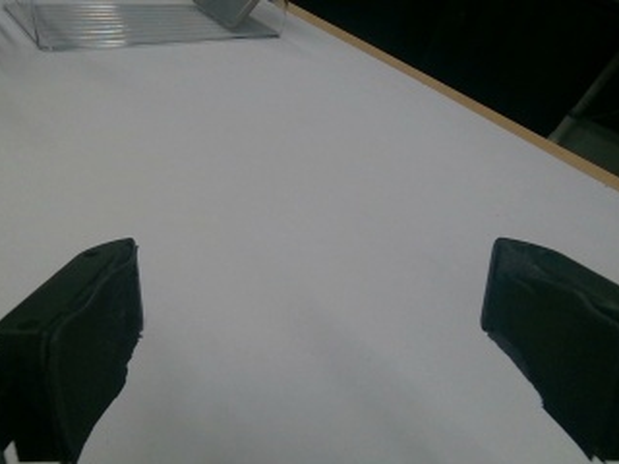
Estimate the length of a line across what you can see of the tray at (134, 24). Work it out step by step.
Real span ≈ 25.1 cm
Edges: (20, 26), (283, 26)
Span in the image = 283 − 20 = 263 px
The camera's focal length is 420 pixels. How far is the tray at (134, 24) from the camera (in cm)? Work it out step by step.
Depth = focal length × real span ÷ span in the image = 420 × 25.1 ÷ 263 = 40.1 cm
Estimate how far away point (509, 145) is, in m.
0.385
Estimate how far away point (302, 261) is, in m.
0.216
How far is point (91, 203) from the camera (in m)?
0.213
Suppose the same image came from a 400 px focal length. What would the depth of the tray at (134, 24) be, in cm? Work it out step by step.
Depth = focal length × real span ÷ span in the image = 400 × 25.1 ÷ 263 = 38.2 cm
